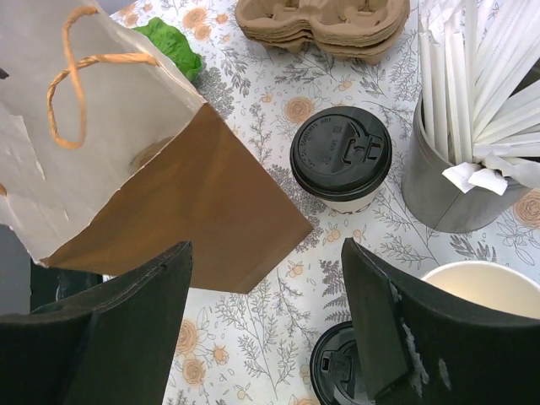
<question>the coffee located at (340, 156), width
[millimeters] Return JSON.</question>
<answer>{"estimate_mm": 88}</answer>
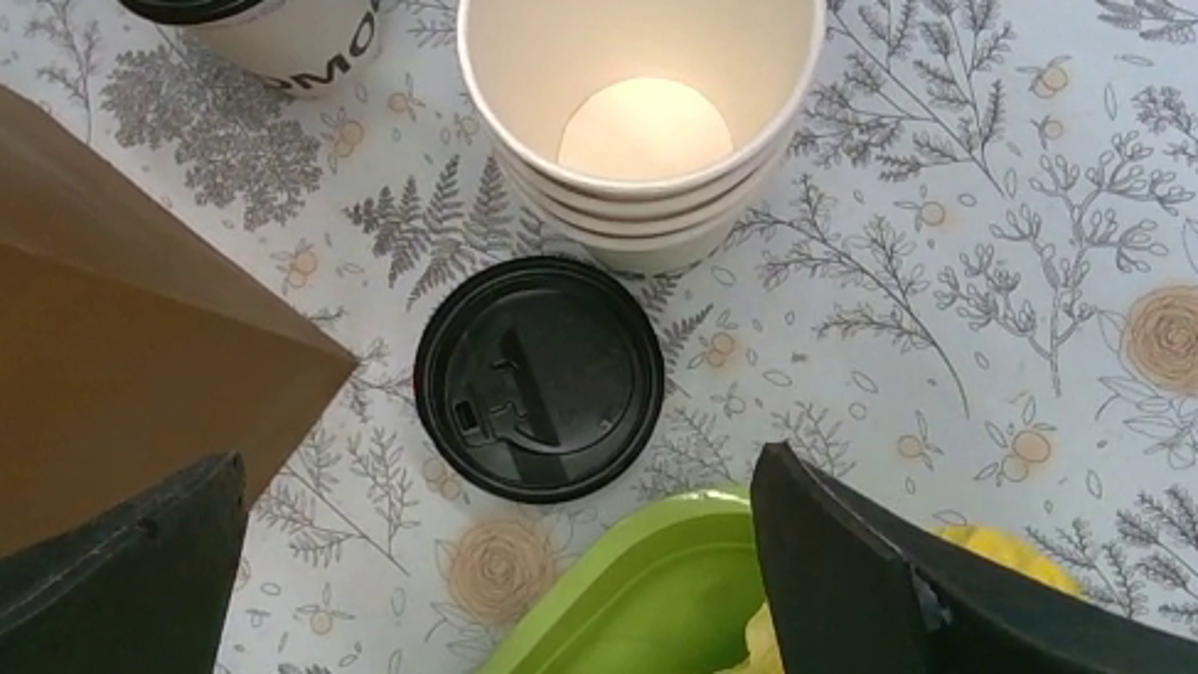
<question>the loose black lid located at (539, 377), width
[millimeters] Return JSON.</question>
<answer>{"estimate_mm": 93}</answer>
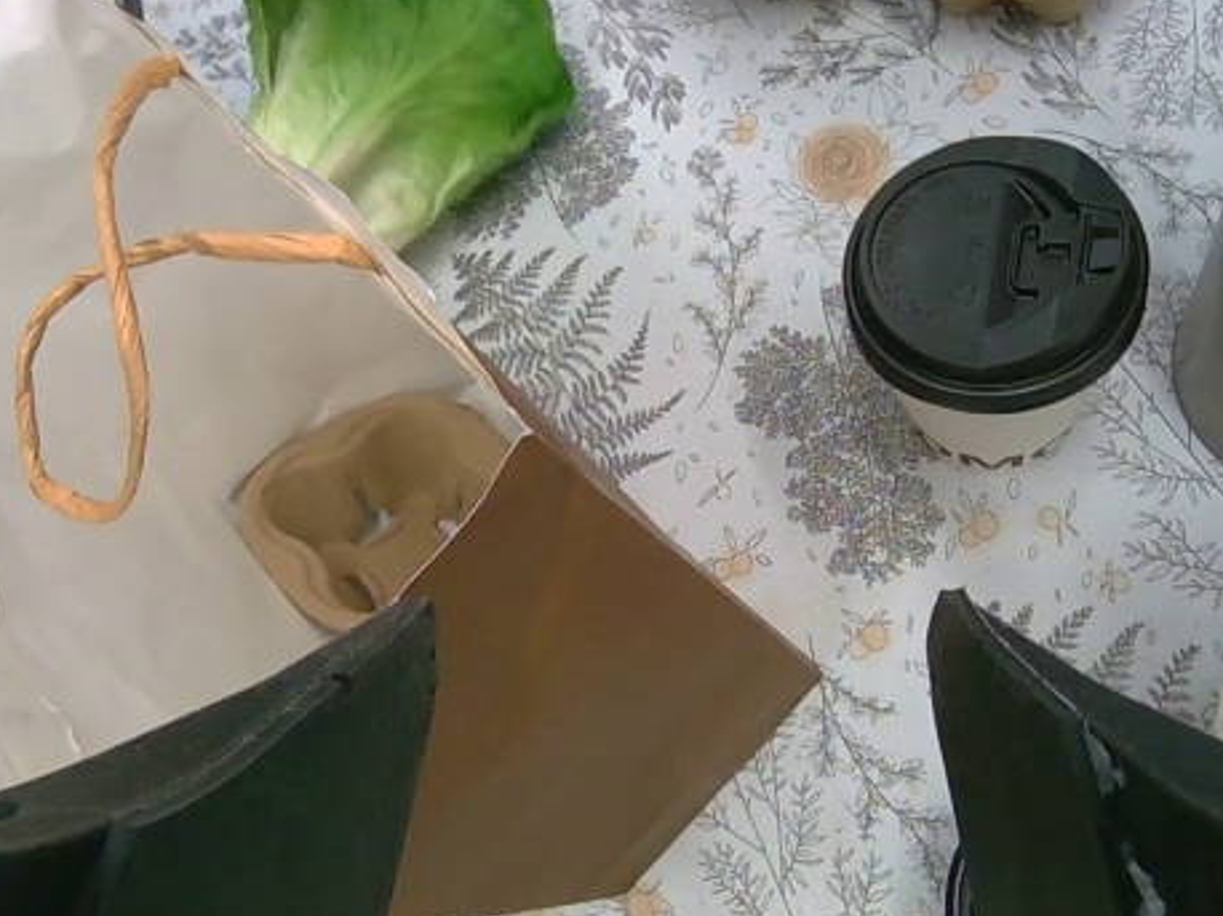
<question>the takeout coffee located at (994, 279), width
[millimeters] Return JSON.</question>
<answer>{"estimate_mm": 84}</answer>
